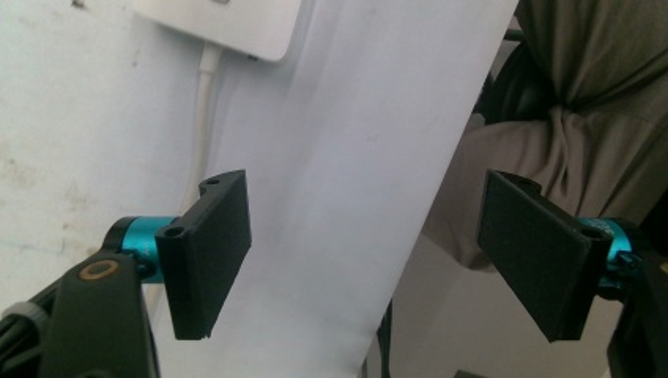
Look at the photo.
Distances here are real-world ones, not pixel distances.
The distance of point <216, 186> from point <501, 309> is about 123.6 centimetres.
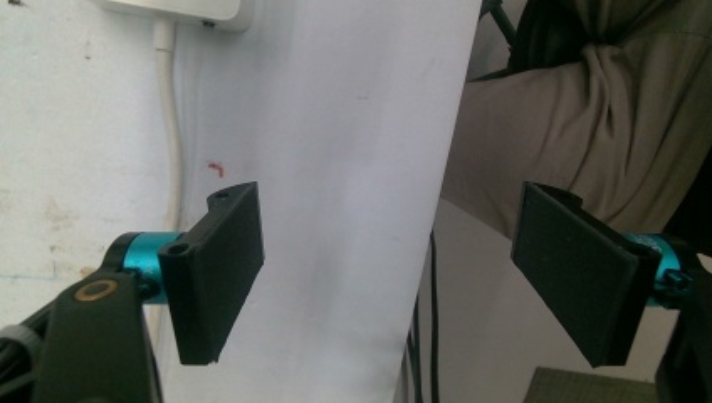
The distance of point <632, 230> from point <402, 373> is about 30.3 centimetres.
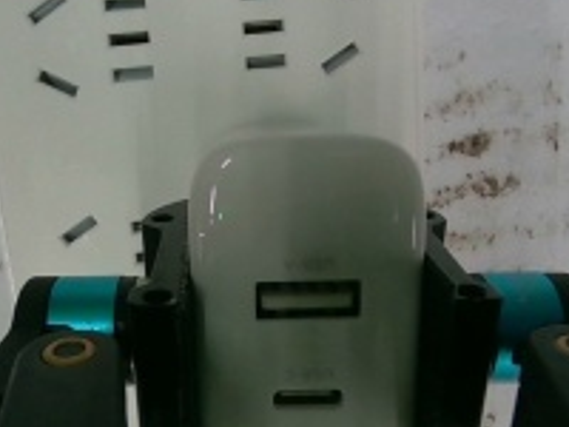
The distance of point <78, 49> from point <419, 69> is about 8.0 centimetres.
